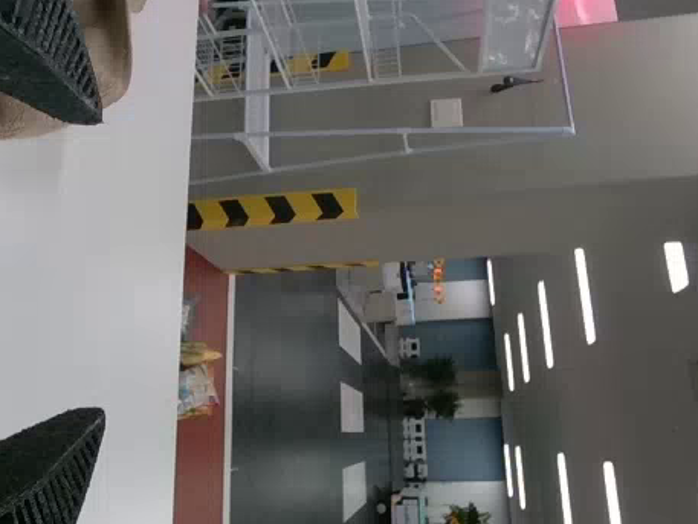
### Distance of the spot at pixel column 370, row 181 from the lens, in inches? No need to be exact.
92 inches

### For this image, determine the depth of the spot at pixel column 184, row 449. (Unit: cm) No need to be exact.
250 centimetres

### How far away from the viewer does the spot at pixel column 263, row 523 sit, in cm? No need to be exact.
351 centimetres

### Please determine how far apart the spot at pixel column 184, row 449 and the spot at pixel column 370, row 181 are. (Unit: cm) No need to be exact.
136 centimetres

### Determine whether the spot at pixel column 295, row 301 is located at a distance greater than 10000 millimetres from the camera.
nope

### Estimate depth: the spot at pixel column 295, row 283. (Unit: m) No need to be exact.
4.82 metres

